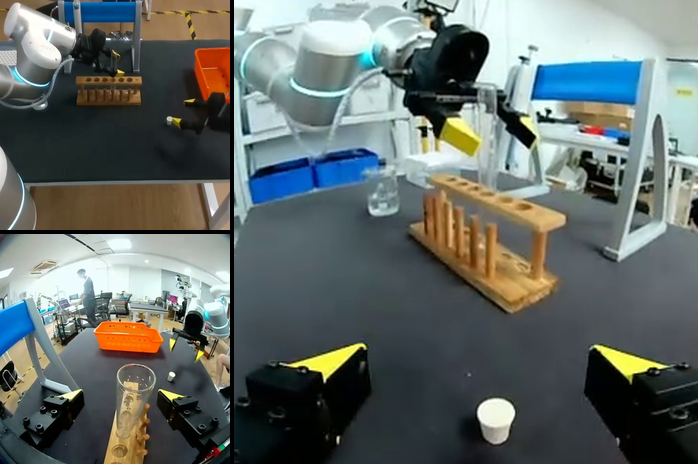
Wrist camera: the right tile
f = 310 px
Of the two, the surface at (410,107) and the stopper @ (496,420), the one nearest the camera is the stopper @ (496,420).
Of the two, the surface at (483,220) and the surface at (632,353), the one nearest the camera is the surface at (632,353).
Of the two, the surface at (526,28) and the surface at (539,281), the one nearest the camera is the surface at (539,281).
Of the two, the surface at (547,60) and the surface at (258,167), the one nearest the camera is the surface at (258,167).
